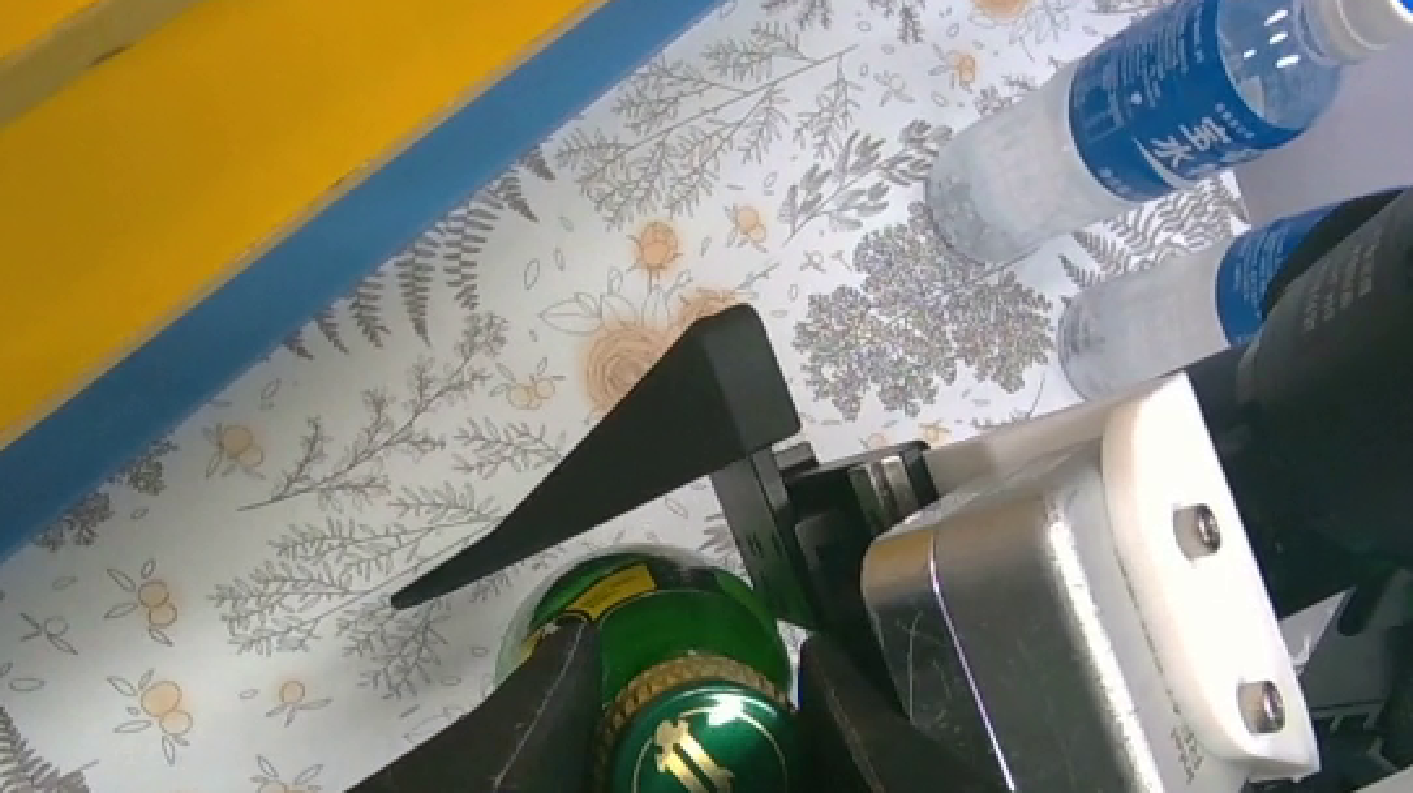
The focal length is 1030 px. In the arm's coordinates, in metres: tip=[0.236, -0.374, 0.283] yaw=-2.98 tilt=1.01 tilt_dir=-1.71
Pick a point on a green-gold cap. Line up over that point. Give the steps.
Green-gold cap: pixel (705, 765)
Where the gripper would land: (694, 657)
Offset right in the picture ≈ -0.008 m
Offset up in the picture ≈ -0.012 m
Picture right, in the arm's axes = (cos(yaw), sin(yaw)) = (cos(-2.98), sin(-2.98)) = (-0.987, -0.161)
Picture up, in the arm's axes = (-sin(yaw), cos(yaw)) = (0.161, -0.987)
Move = offset right * picture right + offset up * picture up = -0.008 * (-0.987, -0.161) + (-0.012) * (0.161, -0.987) = (0.006, 0.013) m
Target = tip + move = (0.236, -0.374) + (0.006, 0.013) = (0.242, -0.361) m
Length of the move = sqrt(0.006^2 + 0.013^2) = 0.014 m
Lined up already (within 0.02 m)? 0.014 < 0.02, so yes
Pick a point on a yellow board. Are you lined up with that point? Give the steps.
Yellow board: pixel (66, 236)
Where the gripper would land: (694, 657)
Offset right in the picture ≈ -0.097 m
Offset up in the picture ≈ 0.089 m
Picture right, in the arm's axes = (cos(yaw), sin(yaw)) = (cos(-2.98), sin(-2.98)) = (-0.987, -0.161)
Picture up, in the arm's axes = (-sin(yaw), cos(yaw)) = (0.161, -0.987)
Move = offset right * picture right + offset up * picture up = -0.097 * (-0.987, -0.161) + 0.089 * (0.161, -0.987) = (0.110, -0.072) m
Target = tip + move = (0.236, -0.374) + (0.110, -0.072) = (0.346, -0.446) m
Length of the move = sqrt(0.110^2 + (-0.072)^2) = 0.131 m
Lined up (within 0.02 m)? 0.131 >= 0.02, so no
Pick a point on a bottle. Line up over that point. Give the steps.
Bottle: pixel (1226, 74)
Where the gripper would land: (694, 657)
Offset right in the picture ≈ 0.229 m
Offset up in the picture ≈ 0.181 m
Picture right, in the arm's axes = (cos(yaw), sin(yaw)) = (cos(-2.98), sin(-2.98)) = (-0.987, -0.161)
Picture up, in the arm's axes = (-sin(yaw), cos(yaw)) = (0.161, -0.987)
Move = offset right * picture right + offset up * picture up = 0.229 * (-0.987, -0.161) + 0.181 * (0.161, -0.987) = (-0.197, -0.216) m
Target = tip + move = (0.236, -0.374) + (-0.197, -0.216) = (0.039, -0.590) m
Length of the move = sqrt((-0.197)^2 + (-0.216)^2) = 0.292 m
Lined up already (within 0.02 m)? 0.292 >= 0.02, so no
